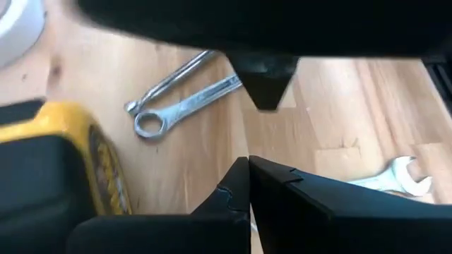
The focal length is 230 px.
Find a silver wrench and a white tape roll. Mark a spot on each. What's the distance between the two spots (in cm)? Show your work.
Silver wrench: at (170, 115), depth ≈ 15.3 cm
White tape roll: at (22, 20), depth ≈ 15.2 cm
Difference across the image ≈ 11.8 cm
Depth difference = 15.3 - 15.2 = 0.1 cm
Total distance = √(difference across the image² + depth difference²) = √(11.8² + 0.1²) = 11.8 cm
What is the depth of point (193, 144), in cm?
15.0
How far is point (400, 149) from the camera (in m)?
0.176
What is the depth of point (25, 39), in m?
0.154
